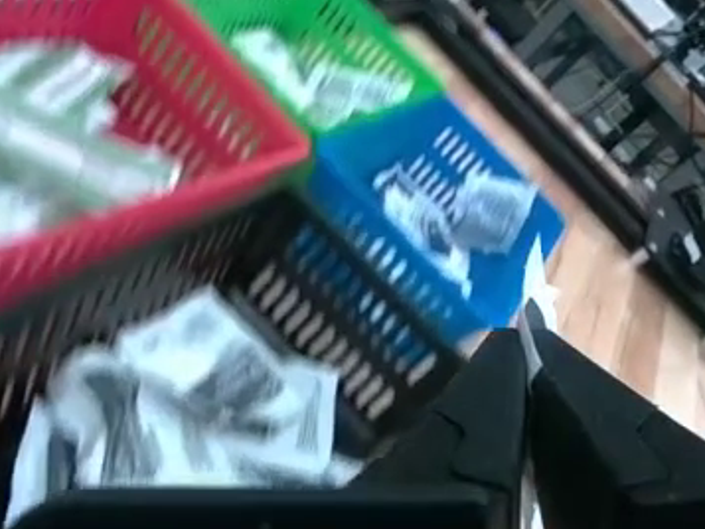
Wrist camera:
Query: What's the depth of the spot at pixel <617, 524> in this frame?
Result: Roughly 5.8 cm.
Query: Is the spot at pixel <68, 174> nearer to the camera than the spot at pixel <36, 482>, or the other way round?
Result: The nearer one is the spot at pixel <36, 482>.
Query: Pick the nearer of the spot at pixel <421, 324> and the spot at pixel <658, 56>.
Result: Pretty sure it's the spot at pixel <421, 324>.
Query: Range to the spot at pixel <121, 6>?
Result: 28.2 cm, roughly.
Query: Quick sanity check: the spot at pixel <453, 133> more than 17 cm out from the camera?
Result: Yes.
